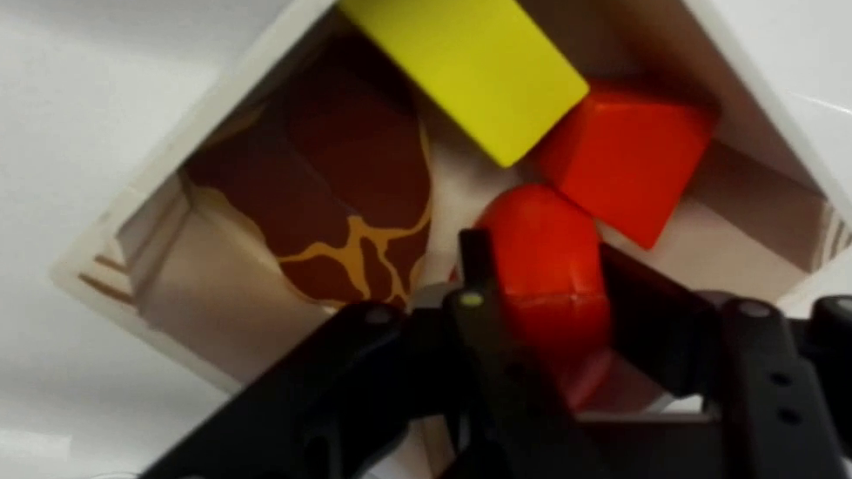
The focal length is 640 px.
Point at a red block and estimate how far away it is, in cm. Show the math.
Pixel: (618, 154)
Opposite edges: (566, 115), (686, 183)
Size in pixels = sqrt((686 - 566)^2 + (183 - 115)^2) = 138 px
True size: about 3.5 cm
Depth = focal length * true size / size in pixels = 640 * 3.5 / 138 = 16.2 cm
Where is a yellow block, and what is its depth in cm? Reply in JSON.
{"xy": [428, 2], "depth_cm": 14.0}
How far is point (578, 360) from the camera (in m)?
0.14
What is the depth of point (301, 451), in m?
0.09
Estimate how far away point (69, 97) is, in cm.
17.5
